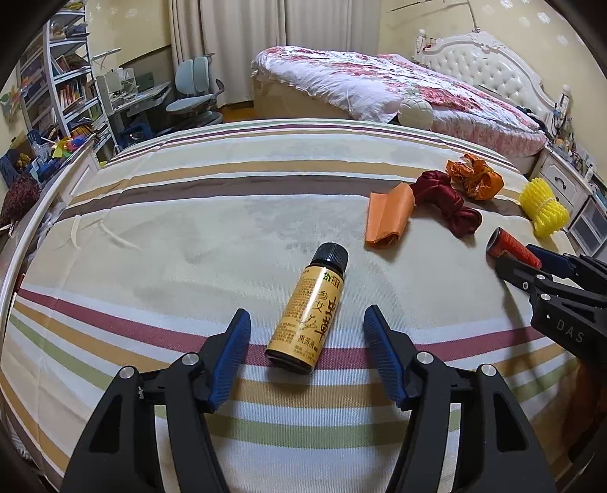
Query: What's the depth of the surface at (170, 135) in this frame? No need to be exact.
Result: 309mm
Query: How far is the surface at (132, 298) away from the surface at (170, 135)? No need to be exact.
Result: 318mm
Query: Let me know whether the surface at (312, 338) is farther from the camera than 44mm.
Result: Yes
